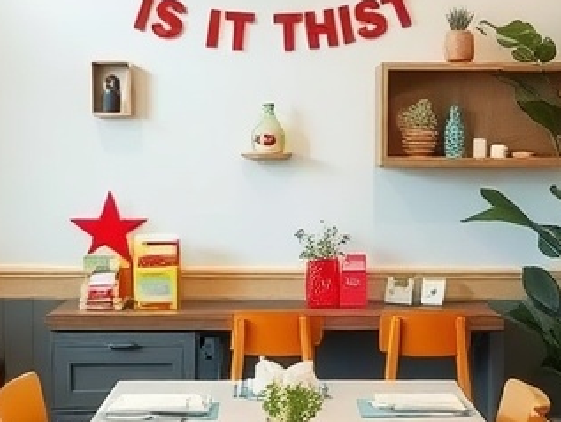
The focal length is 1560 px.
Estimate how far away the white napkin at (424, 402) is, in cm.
374.0
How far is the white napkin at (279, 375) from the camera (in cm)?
290.3
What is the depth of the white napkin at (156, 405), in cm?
364.3
